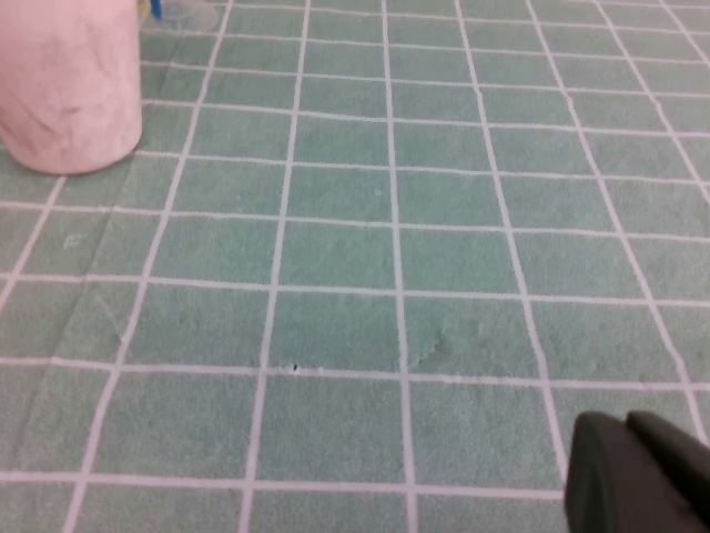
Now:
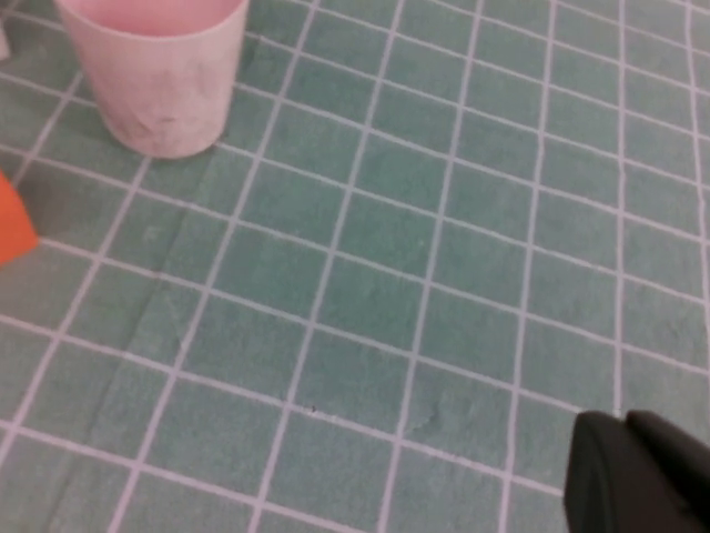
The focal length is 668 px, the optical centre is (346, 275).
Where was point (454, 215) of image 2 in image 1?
[407, 164]
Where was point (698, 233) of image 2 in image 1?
[664, 129]
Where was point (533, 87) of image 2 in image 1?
[455, 53]
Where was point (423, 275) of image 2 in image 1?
[388, 220]
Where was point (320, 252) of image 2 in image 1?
[269, 222]
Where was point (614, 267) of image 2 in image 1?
[590, 172]
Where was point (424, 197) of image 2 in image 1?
[370, 155]
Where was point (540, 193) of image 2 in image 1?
[491, 130]
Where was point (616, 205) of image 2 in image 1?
[572, 124]
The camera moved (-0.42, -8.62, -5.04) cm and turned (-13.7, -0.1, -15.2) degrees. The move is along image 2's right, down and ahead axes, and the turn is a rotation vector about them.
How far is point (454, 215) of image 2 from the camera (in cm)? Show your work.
Match in image 1: (407, 164)
Lens distortion: small
Corrected for the turn = (407, 164) rotated by (13.7, 0.1, 15.2) degrees = (463, 14)
Disparity in y = 14 - 215 = -201 px
Pixels from centre = 14 - 275 = -261 px
Depth = (focal length × move down - pixels from centre × move ahead) / disparity = (668 × (-8.62) - (-261) × (-5.04)) / (-201) = (-5758.16 - 1315.44) / (-201) = -7073.6 / (-201) = 35.2 cm
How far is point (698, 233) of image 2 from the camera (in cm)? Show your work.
Match in image 1: (664, 129)
Lens distortion: small
Corrected for the turn = (664, 129) rotated by (13.7, 0.1, 15.2) degrees = (739, 50)
Disparity in y = 50 - 233 = -183 px
Pixels from centre = 50 - 275 = -225 px
Depth = (focal length × move down - pixels from centre × move ahead) / disparity = (668 × (-8.62) - (-225) × (-5.04)) / (-183) = (-5758.16 - 1134) / (-183) = -6892.16 / (-183) = 37.7 cm
